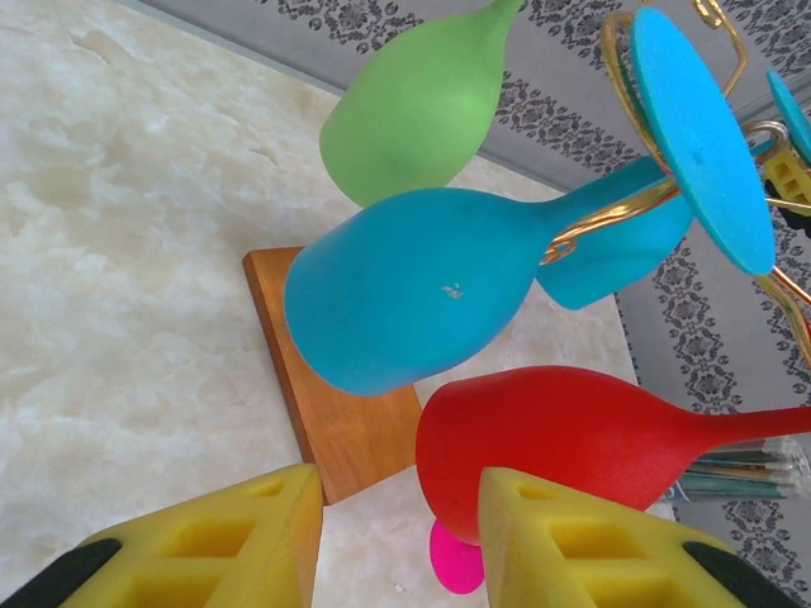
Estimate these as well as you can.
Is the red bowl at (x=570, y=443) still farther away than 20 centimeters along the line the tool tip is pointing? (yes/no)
no
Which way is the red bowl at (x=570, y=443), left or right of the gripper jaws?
To reach the red bowl at (x=570, y=443), the hand has to go right.
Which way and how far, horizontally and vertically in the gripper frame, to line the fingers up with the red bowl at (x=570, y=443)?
In the gripper frame, pointing the fingers straight at the red bowl at (x=570, y=443) calls for a shift of 6.5 centimeters right and 5.8 centimeters down.
